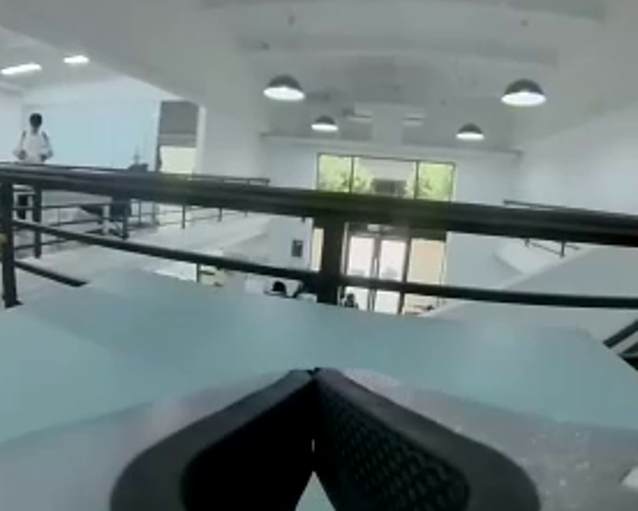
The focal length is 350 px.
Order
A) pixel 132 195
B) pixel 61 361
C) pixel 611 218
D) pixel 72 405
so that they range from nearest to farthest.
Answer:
1. pixel 72 405
2. pixel 61 361
3. pixel 611 218
4. pixel 132 195

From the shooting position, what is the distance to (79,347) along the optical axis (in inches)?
21.37

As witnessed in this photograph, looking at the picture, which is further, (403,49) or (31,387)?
(403,49)

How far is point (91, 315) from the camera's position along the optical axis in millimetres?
668

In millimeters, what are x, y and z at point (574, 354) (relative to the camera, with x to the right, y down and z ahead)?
(526, 225, 641)

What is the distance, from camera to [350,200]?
930mm

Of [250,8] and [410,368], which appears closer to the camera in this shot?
[410,368]

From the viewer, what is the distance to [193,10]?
4.036 metres

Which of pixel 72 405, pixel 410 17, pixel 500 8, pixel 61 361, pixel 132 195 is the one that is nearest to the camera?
pixel 72 405

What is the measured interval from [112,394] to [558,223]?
3.374 feet

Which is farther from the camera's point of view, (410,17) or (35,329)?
(410,17)

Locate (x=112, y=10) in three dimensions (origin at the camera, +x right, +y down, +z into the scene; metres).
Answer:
(-2.453, -2.769, 3.070)

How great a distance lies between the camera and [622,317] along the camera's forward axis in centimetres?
224.7

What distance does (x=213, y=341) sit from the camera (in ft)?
2.154

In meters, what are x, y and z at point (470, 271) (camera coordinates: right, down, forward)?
(3.174, 0.404, 7.101)

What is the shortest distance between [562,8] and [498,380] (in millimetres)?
5196

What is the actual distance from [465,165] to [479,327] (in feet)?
22.283

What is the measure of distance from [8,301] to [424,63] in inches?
248.38

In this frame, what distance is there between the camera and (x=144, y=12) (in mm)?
3458

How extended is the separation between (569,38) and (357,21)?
10.629ft

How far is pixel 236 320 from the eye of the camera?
2.512 feet

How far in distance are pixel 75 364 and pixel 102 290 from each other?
0.360 meters

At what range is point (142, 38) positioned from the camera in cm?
368.3
